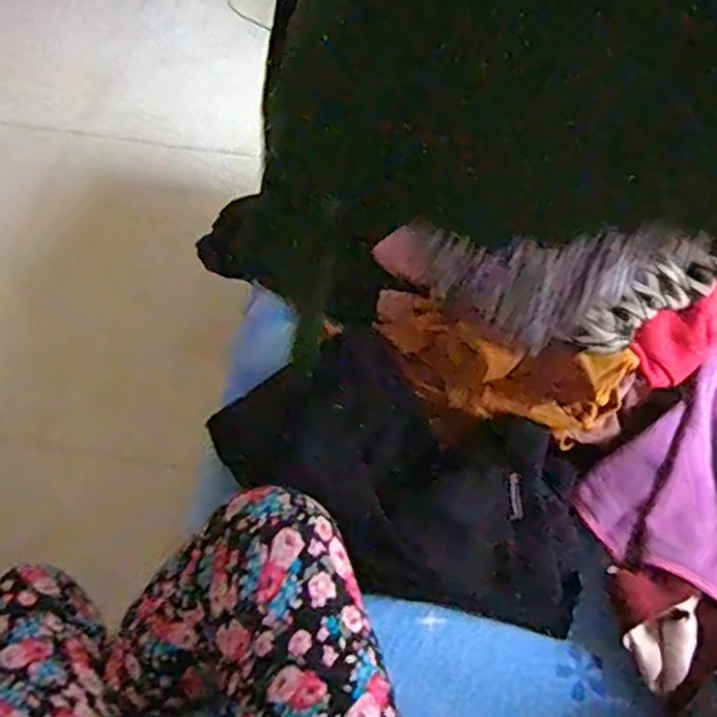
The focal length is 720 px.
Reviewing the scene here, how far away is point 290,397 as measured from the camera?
76.6 centimetres

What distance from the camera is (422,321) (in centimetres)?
78.4

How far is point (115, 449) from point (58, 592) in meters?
0.863

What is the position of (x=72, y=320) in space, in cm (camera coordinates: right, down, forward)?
(-64.1, -8.5, 160.8)

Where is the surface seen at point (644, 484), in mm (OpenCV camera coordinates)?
(286, 126, 718)

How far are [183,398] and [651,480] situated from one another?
1.101 meters

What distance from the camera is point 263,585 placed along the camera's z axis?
54.8 cm

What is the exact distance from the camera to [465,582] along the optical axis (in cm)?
70.9

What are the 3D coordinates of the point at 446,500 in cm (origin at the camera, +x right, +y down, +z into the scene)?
(9.0, 14.6, 73.6)

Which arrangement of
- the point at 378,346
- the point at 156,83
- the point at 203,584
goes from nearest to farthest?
the point at 203,584, the point at 378,346, the point at 156,83

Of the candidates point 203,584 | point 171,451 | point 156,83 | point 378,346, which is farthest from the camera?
point 156,83

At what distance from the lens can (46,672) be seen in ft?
2.007

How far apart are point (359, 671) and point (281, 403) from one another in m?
0.302

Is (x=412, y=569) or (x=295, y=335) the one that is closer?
(x=412, y=569)

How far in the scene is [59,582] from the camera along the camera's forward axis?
2.304 feet

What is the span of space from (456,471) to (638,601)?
207mm

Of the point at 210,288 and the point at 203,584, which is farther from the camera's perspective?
the point at 210,288

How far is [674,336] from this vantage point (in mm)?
709

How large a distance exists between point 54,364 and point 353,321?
1021 millimetres

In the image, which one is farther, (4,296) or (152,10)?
(152,10)

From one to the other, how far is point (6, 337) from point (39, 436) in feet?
0.796

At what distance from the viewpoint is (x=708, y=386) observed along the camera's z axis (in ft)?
2.330

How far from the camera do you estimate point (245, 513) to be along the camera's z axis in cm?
58.0
